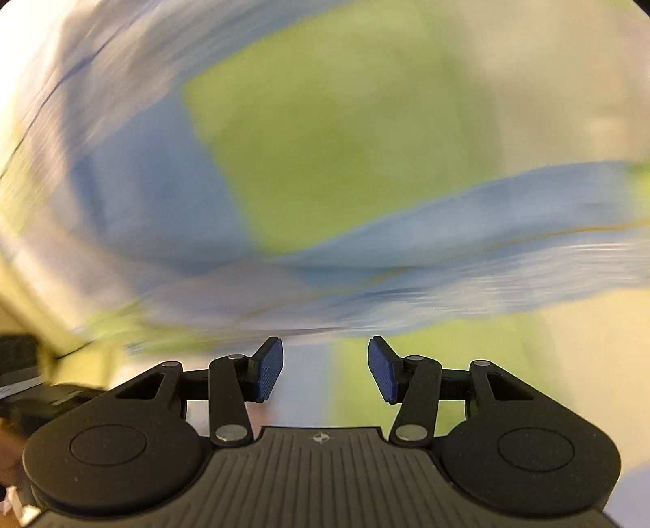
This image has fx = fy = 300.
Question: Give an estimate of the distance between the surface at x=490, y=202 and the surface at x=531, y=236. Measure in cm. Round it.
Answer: about 5 cm

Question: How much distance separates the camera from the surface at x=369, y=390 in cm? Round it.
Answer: about 21 cm

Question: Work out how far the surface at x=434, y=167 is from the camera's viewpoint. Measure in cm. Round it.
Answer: about 19 cm

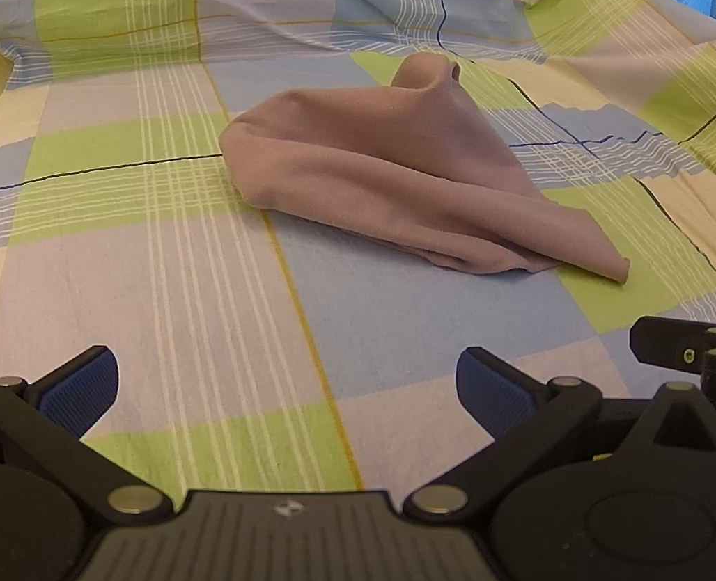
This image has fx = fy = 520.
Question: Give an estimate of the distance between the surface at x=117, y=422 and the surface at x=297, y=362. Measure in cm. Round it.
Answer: about 9 cm

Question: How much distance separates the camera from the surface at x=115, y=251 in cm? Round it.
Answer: about 27 cm

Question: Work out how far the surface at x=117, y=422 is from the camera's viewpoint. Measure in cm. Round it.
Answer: about 20 cm

